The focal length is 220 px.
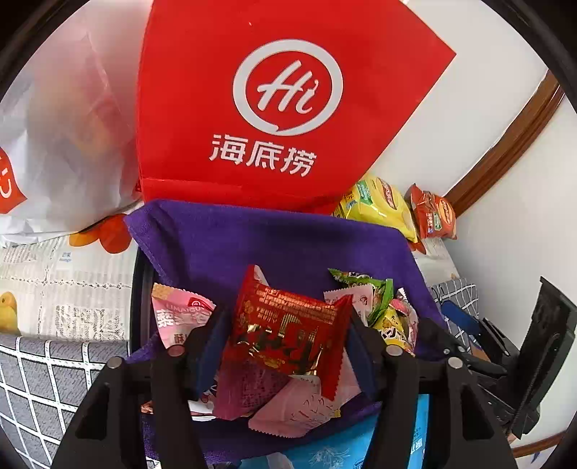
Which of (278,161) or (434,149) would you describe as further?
(434,149)

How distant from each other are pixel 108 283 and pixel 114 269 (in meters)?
0.016

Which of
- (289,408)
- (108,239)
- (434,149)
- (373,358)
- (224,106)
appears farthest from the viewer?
(434,149)

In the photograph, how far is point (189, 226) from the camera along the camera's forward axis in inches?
7.53

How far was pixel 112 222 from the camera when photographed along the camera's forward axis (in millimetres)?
182

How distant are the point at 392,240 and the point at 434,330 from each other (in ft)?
0.551

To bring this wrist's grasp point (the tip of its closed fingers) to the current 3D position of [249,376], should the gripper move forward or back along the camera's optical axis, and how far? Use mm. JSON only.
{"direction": "back", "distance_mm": 21}

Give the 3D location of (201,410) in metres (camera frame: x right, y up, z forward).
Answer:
(-0.046, -0.089, 0.094)

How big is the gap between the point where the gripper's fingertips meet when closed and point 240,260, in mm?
95

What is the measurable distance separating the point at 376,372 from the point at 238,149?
0.593 feet

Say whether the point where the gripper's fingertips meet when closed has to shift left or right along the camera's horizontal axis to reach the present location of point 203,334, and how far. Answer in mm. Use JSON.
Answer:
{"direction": "left", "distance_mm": 34}

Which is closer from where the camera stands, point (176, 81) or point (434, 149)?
point (176, 81)

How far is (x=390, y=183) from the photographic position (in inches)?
16.07

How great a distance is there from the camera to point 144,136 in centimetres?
13.3

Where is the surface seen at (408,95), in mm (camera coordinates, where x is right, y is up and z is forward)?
(108, 135, 136)

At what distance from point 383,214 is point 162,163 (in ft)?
0.958

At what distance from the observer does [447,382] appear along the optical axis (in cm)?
5.1

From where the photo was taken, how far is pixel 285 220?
228 mm

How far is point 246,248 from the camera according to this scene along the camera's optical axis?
0.219 meters

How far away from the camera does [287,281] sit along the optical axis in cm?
22.1

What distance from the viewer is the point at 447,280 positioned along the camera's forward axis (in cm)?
35.4

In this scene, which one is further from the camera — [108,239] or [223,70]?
[108,239]

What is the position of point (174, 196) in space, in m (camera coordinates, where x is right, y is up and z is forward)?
(-0.107, 0.052, 0.191)

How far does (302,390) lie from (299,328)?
0.039 m

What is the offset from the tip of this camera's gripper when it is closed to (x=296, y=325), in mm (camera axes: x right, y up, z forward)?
(6, -1, -29)

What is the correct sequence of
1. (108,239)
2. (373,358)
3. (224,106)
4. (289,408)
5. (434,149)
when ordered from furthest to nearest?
(434,149) > (108,239) > (224,106) > (289,408) > (373,358)

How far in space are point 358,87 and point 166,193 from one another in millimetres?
194
